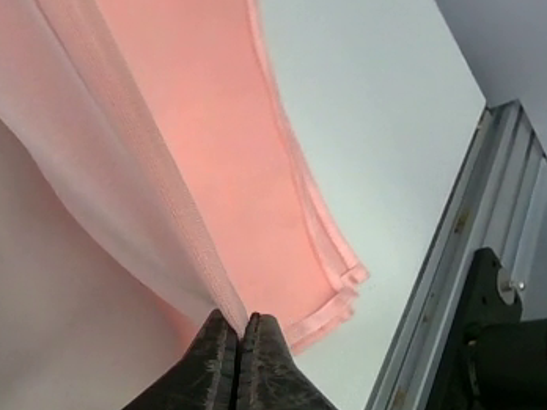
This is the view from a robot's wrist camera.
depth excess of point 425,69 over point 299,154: 15.4 centimetres
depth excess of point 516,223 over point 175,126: 27.2 centimetres
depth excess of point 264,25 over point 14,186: 13.0 centimetres
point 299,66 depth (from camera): 36.0 centimetres
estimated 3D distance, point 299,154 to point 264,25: 7.5 centimetres
